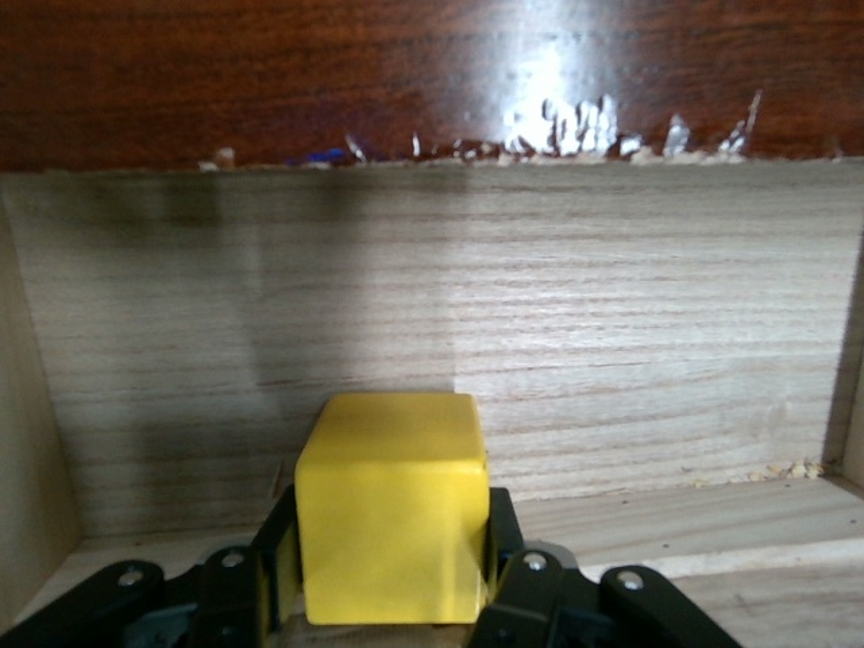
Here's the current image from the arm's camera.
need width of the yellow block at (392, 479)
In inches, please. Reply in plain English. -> The span of the yellow block at (392, 479) from edge to edge is 1.9 in.
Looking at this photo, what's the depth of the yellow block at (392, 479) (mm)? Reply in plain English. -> The yellow block at (392, 479) has a depth from the camera of 131 mm.
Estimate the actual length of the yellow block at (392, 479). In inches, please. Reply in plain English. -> The longest visible dimension of the yellow block at (392, 479) is 2.7 in.
